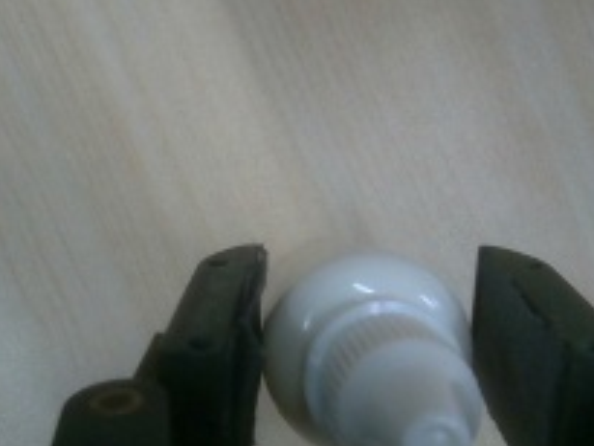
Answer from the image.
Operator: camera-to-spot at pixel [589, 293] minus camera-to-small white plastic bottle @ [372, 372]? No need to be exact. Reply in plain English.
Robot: Looks like 7 cm.
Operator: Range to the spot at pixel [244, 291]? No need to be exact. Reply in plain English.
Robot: Estimated at 9 cm.
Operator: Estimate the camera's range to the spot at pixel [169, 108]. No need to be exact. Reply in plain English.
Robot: That's 14 cm.
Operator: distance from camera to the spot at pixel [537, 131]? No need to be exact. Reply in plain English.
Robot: Maybe 14 cm.
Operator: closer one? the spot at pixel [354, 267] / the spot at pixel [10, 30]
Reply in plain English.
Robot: The spot at pixel [354, 267] is nearer the lens.
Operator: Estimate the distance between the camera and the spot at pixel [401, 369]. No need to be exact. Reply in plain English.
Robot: 7 cm, roughly.
